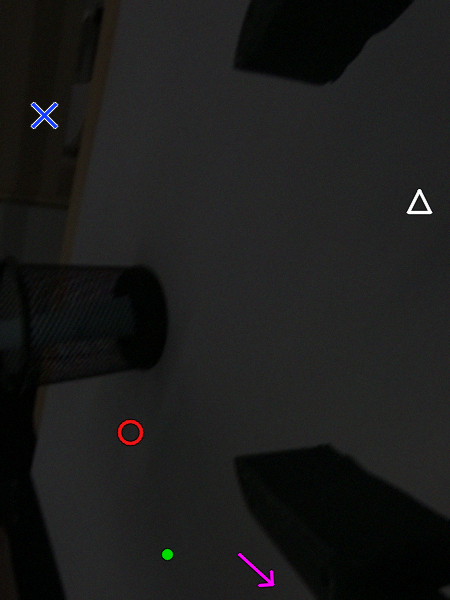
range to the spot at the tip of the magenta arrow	21.7 cm
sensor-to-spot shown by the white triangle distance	15.2 cm
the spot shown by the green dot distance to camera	30.3 cm
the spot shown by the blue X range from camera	130.0 cm
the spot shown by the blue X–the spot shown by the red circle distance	128.3 cm
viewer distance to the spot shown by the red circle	34.9 cm
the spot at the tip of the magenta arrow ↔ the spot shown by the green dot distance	11.7 cm
